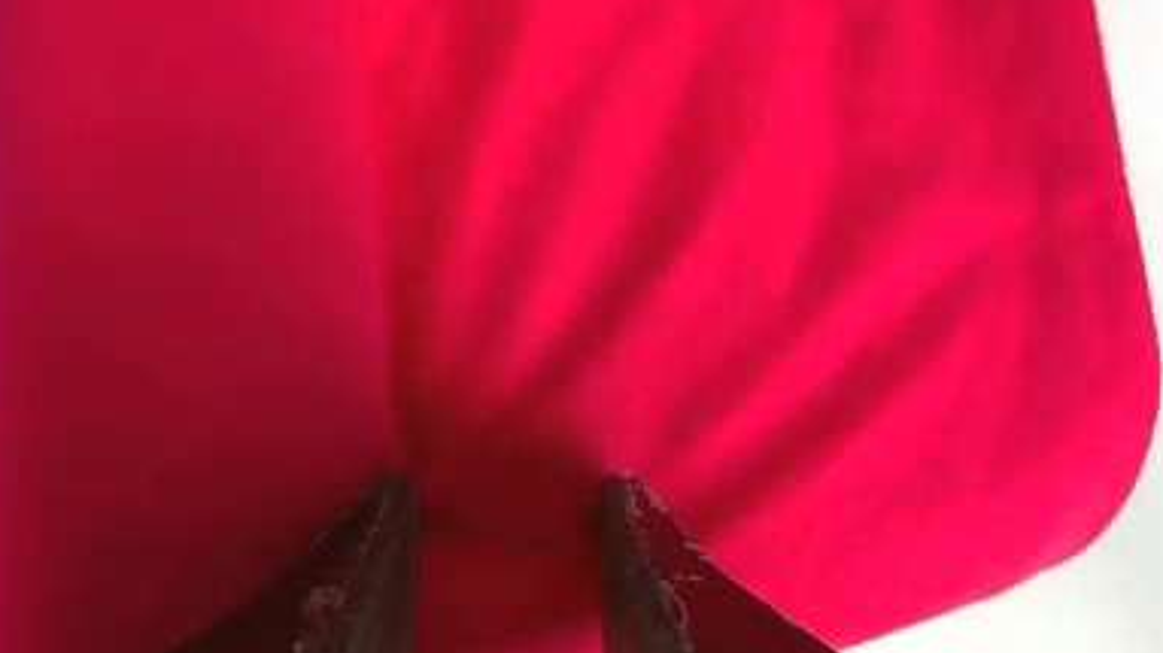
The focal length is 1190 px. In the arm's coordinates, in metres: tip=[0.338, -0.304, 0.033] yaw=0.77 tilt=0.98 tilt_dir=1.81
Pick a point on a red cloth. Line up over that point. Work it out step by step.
Red cloth: at (499, 71)
Spot straight below the gripper: (487, 508)
Gap right in the image: about 0.002 m
Gap up in the image: about 0.055 m
Image right, in the arm's axes = (cos(yaw), sin(yaw)) = (cos(0.77), sin(0.77)) = (0.718, 0.696)
Image up, in the arm's axes = (-sin(yaw), cos(yaw)) = (-0.696, 0.718)
Move = gap right * image right + gap up * image up = 0.002 * (0.718, 0.696) + 0.055 * (-0.696, 0.718) = (-0.037, 0.041) m
Target = tip + move = (0.338, -0.304) + (-0.037, 0.041) = (0.301, -0.263) m
Distance to move = sqrt((-0.037)^2 + 0.041^2) = 0.055 m
Lined up before moving (within 0.02 m)? 0.055 >= 0.02, so no
